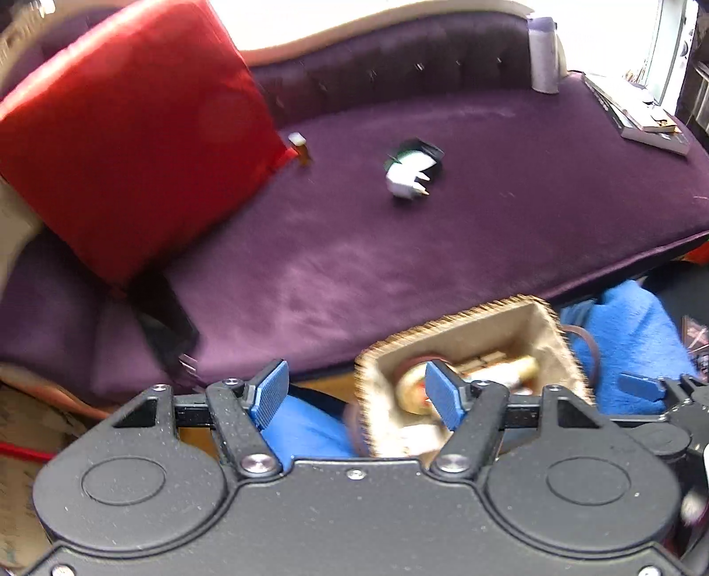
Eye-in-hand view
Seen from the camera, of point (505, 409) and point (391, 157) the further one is point (391, 157).
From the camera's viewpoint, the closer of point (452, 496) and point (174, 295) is point (452, 496).
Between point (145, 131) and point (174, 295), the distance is 237mm.
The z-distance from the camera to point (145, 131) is 336mm.
